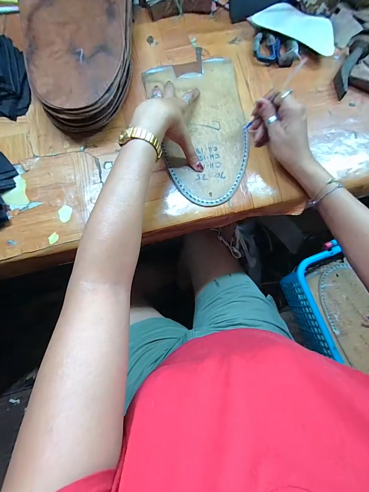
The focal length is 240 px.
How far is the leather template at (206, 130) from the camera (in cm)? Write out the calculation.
Endpoints: (173, 65), (205, 207)
Real size ≈ 25.7 cm
Size in pixels = sqrt((205 - 173)^2 + (207 - 65)^2) = 146 px
Distance = focal length * real size / size in pixels = 240 * 25.7 / 146 = 42.2 cm
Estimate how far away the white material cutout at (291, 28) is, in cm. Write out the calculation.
Endpoints: (251, 16), (334, 53)
Real size ≈ 17.3 cm
Size in pixels = sqrt((334 - 251)^2 + (53 - 16)^2) = 91 px
Distance = focal length * real size / size in pixels = 240 * 17.3 / 91 = 45.6 cm
